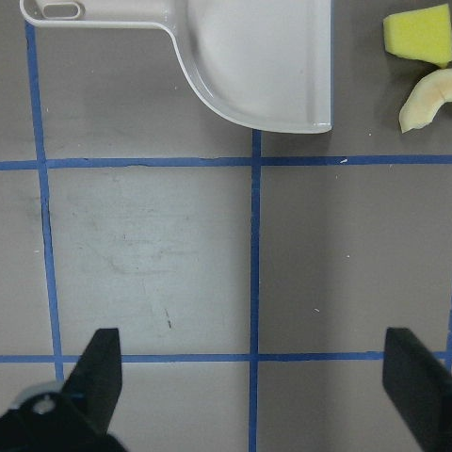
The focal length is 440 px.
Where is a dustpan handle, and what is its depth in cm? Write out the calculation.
Location: (104, 18)
Opposite edges: (23, 14), (171, 14)
Span in pixels = 171 - 23 = 148 px
Actual span: about 12.6 cm
Distance = focal length * actual span / span in pixels = 440 * 12.6 / 148 = 37.5 cm
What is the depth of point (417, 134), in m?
0.483
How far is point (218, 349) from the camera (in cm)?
52.9
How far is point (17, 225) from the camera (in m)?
0.498
